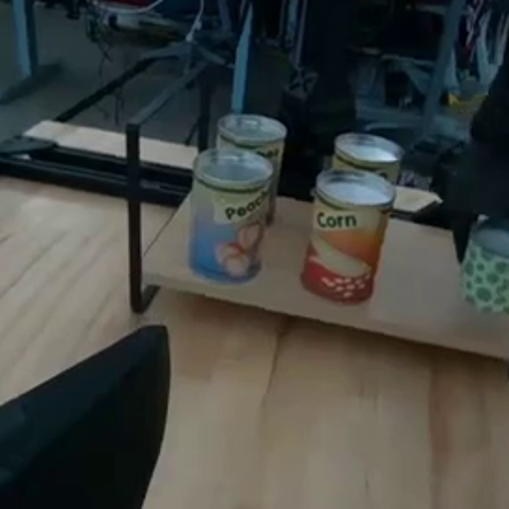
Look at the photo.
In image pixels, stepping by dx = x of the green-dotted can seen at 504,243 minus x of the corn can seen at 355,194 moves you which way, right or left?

Right.

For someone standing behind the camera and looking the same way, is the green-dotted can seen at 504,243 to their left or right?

Right.

